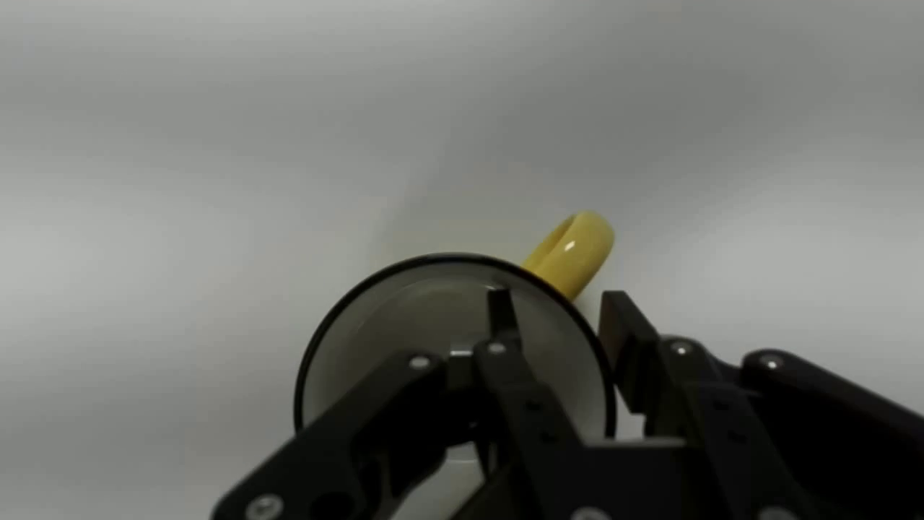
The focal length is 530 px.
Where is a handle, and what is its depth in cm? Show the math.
Pixel: (569, 255)
Endpoints: (550, 232), (597, 270)
Apparent size = sqrt((597 - 550)**2 + (270 - 232)**2) = 60 px
Actual size ~ 2.2 cm
Distance from the camera = focal length * actual size / apparent size = 530 * 2.2 / 60 = 19.4 cm
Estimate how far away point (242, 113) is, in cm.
23.2
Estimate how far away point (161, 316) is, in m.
0.24
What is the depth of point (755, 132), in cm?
22.2
